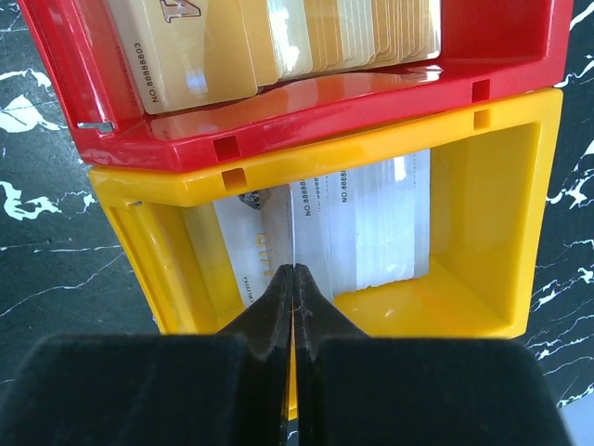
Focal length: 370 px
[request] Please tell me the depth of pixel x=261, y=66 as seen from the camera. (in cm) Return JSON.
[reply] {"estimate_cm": 15.8}
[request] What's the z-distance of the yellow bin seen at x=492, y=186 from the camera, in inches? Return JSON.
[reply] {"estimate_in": 6.5}
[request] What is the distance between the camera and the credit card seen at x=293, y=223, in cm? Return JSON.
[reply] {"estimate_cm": 17.6}
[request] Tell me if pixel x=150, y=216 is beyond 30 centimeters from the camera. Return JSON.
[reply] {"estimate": false}
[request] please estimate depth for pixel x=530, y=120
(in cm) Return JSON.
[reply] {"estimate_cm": 13.2}
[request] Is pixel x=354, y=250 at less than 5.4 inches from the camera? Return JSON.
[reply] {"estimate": false}
